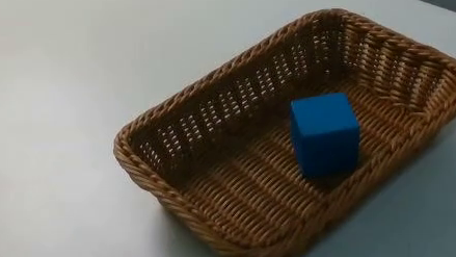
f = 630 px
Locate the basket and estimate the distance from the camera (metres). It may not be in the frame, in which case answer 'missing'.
(202,235), 0.458m
